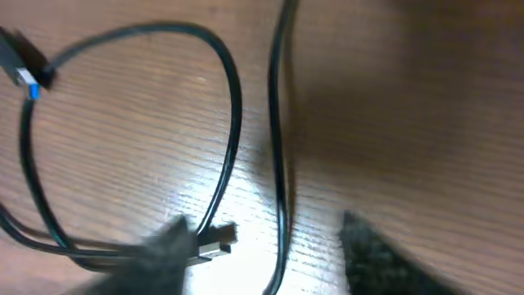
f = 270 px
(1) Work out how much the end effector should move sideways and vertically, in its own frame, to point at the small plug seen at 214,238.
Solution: Left: 2.4 cm; down: 3.4 cm.
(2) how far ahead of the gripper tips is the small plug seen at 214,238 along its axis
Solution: Around 3.8 cm.
